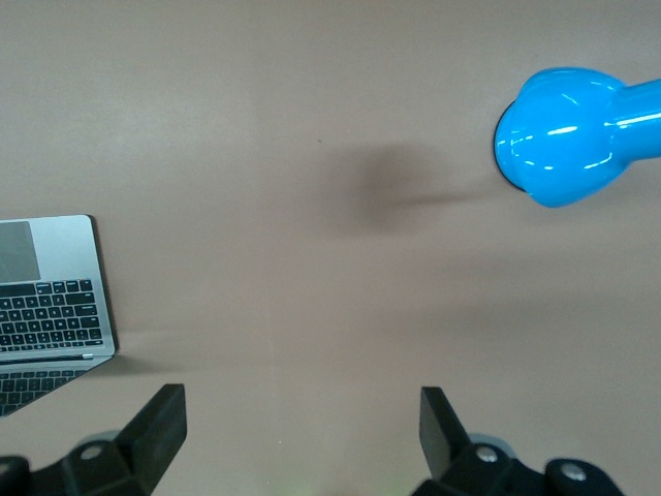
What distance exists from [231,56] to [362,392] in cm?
51.5

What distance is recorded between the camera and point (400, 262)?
57.9 centimetres

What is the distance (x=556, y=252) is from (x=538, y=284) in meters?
0.05

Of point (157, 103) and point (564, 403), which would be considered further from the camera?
point (564, 403)

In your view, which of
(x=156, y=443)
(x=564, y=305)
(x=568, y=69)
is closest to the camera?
(x=156, y=443)

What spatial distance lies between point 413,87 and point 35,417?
74.7 centimetres

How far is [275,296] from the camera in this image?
22.99 inches

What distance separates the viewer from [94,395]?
0.61m

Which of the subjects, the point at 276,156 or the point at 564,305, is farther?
the point at 564,305

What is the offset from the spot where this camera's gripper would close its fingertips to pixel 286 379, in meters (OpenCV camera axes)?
(-0.060, 0.139, 0.445)

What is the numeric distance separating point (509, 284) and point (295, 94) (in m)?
0.41

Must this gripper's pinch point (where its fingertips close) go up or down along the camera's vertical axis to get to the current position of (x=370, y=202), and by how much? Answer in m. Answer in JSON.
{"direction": "up", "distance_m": 0.126}

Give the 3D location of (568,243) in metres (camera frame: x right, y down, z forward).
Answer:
(0.343, -0.009, 0.578)

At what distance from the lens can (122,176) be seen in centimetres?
54.8

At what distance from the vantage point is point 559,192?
0.33 meters

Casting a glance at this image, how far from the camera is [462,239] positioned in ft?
1.88

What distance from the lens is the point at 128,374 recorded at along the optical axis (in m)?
0.60

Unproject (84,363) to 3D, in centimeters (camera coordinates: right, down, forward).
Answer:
(-37.1, 16.9, 59.0)

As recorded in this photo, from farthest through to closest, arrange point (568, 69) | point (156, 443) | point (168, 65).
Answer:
point (168, 65) > point (568, 69) > point (156, 443)

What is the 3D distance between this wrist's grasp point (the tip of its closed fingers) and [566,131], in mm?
278

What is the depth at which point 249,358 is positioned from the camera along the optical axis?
601 millimetres

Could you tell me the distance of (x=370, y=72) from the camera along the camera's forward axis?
0.53 metres

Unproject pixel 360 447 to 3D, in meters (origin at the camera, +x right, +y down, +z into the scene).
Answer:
(0.044, 0.316, 0.634)

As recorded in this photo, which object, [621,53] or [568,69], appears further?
[621,53]

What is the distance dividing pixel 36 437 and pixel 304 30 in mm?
726

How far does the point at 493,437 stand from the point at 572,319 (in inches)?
8.83

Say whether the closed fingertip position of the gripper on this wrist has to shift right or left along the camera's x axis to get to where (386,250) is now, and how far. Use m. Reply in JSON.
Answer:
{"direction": "right", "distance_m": 0.088}
